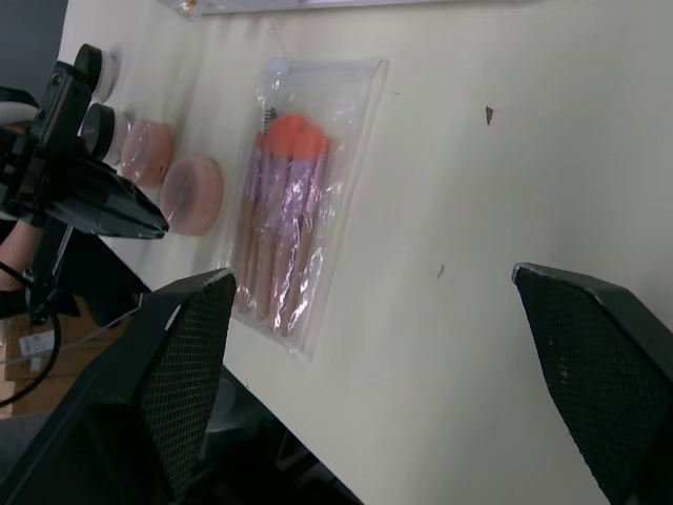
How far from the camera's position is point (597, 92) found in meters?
0.13

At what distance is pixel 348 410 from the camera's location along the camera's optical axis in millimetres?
178

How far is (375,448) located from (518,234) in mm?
101

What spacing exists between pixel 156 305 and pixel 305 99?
0.565 ft

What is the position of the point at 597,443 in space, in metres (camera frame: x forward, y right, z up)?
(0.072, 0.046, -0.034)

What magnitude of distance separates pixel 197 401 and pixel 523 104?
0.14 m

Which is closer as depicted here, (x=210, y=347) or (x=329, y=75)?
(x=210, y=347)

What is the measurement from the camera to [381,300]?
17.4 centimetres

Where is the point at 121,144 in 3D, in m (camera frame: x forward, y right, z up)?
(0.373, -0.196, 0.094)

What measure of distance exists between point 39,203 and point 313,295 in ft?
0.48

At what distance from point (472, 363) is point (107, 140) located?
35.9cm

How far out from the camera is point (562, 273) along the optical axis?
90 mm

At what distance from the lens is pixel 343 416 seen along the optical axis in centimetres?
17.9

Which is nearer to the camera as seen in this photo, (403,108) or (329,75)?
(403,108)

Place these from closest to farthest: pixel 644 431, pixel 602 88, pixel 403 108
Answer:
1. pixel 644 431
2. pixel 602 88
3. pixel 403 108

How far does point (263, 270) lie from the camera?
8.82 inches

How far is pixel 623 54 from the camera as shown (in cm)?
12.7

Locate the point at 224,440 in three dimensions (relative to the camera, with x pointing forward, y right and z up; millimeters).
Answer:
(416, -114, -194)

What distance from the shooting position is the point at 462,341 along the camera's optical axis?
0.15 metres

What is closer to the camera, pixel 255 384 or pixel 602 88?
pixel 602 88

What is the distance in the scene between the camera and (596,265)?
12.4 centimetres

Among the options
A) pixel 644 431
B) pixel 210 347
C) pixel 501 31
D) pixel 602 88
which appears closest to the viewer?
pixel 644 431
